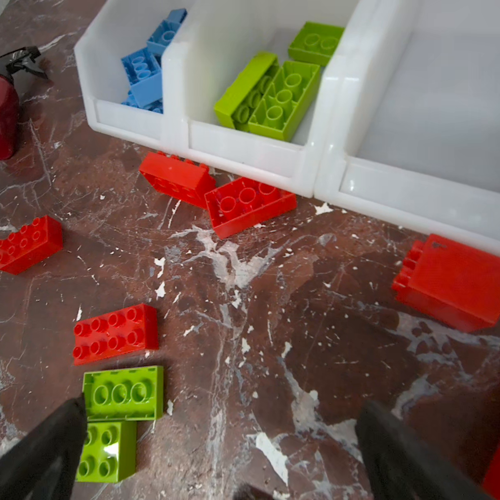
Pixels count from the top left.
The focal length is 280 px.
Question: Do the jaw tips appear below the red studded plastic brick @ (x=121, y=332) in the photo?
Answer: Yes.

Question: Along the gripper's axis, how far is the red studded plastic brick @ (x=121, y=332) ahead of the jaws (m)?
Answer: Around 0.103 meters.

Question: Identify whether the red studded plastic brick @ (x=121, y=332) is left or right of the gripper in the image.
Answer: Left.

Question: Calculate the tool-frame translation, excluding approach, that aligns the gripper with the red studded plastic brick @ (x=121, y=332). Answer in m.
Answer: Left by 0.070 meters, down by 0.058 meters.

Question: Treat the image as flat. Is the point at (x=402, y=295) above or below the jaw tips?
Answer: Above.

